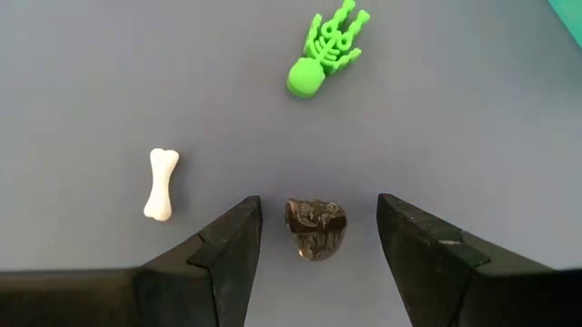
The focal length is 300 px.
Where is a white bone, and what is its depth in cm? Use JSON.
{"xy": [160, 184], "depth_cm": 10.2}
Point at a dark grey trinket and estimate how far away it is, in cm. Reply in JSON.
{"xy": [316, 226], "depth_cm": 9.8}
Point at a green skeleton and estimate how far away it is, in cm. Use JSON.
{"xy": [328, 50], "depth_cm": 9.5}
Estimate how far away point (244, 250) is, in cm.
8.1
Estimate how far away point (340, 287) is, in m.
0.113
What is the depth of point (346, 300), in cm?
11.3
